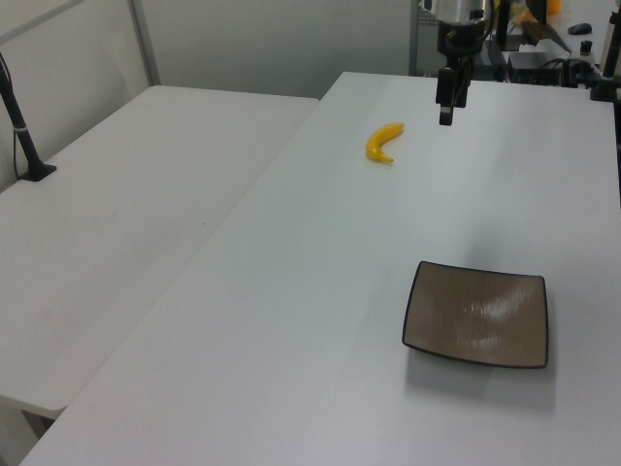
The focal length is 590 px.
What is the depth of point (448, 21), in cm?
96.7
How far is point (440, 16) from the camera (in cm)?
96.5
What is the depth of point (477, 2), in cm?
92.9
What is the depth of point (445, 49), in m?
0.985
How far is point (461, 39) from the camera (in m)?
0.965
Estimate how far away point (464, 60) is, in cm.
101.4
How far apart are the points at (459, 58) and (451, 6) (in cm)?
8.6
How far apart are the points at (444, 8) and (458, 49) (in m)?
0.069
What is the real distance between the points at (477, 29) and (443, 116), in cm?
14.8
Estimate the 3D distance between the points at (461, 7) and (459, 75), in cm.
11.5
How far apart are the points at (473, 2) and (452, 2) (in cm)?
3.1
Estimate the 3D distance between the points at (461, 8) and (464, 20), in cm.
2.0
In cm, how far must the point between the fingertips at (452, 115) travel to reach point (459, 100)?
4.6
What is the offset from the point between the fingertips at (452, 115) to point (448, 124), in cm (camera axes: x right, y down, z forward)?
-1.6, 2.5, -4.0
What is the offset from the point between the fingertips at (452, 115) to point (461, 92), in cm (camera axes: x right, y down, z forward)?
2.0, -4.5, 1.7
